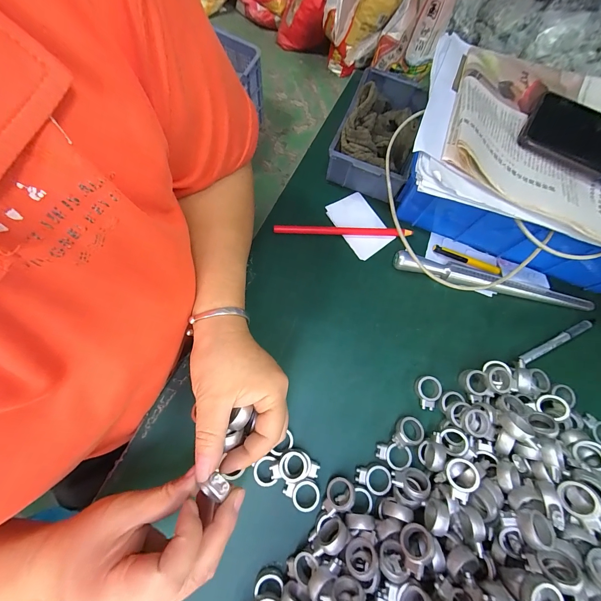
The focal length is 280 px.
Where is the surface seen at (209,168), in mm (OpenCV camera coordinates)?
(-72, -104, 225)

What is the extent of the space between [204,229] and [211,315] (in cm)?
7.7

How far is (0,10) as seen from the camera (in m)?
0.090

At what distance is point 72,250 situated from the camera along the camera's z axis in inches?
5.28

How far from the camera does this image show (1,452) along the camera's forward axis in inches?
6.37

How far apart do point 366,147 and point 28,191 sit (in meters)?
0.299

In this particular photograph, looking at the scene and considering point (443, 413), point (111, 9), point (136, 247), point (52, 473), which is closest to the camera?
point (111, 9)

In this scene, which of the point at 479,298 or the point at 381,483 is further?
the point at 479,298

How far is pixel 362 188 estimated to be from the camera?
0.360m

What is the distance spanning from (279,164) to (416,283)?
1170 mm

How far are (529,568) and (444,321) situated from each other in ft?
0.700

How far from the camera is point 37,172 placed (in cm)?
11.3

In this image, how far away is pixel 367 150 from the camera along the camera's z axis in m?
0.316

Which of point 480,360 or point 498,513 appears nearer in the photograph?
point 498,513

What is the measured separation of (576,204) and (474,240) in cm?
9.8

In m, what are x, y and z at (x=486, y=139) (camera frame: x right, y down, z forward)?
(0.163, -0.141, 0.249)

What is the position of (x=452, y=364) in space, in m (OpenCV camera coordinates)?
(0.170, 0.072, 0.318)

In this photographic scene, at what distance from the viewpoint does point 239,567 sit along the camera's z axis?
25.9 centimetres

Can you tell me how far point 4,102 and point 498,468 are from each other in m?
0.387

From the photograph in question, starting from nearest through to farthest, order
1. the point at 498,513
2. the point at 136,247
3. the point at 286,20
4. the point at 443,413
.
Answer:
the point at 136,247, the point at 498,513, the point at 443,413, the point at 286,20

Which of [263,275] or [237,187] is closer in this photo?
[237,187]

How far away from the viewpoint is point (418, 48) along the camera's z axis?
46.40 inches

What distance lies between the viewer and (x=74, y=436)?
0.197 metres
